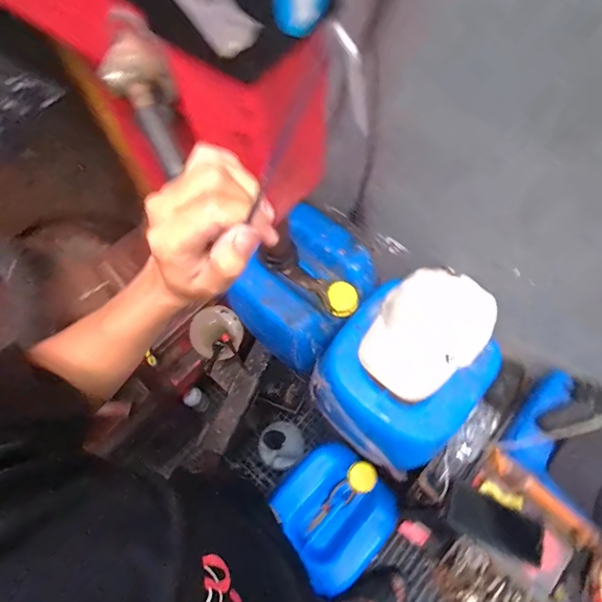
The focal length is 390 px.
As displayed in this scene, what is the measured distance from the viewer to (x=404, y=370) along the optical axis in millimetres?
692

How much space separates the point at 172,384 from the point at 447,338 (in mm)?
799

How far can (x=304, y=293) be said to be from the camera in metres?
0.81

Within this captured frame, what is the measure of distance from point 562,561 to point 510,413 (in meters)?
0.25

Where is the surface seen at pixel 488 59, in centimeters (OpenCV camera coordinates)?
(22.3, -28.8, 46.6)

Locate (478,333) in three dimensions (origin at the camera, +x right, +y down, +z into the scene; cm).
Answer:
(31.2, 5.7, 68.7)

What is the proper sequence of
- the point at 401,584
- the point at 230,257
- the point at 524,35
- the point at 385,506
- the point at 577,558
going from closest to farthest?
the point at 230,257
the point at 524,35
the point at 577,558
the point at 385,506
the point at 401,584

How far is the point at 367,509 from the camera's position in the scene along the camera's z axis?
96.2 cm

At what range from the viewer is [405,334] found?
2.342 ft

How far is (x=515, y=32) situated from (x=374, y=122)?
186mm

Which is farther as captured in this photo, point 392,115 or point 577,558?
point 577,558

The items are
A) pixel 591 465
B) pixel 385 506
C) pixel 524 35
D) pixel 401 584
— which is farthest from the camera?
pixel 401 584

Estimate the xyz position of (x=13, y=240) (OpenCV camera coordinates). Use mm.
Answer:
(-811, -170, 1105)

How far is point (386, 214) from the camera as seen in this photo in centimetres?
68.0

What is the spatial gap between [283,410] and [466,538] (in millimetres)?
813

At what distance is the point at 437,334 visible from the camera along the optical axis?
70.2cm

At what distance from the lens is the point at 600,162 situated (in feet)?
1.55

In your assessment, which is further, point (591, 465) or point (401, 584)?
point (401, 584)

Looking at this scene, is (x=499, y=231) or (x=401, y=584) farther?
(x=401, y=584)

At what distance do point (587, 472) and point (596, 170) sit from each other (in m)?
0.45

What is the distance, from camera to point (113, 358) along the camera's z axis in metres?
0.33

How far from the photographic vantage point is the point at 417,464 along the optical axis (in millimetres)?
734

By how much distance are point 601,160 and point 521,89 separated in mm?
129
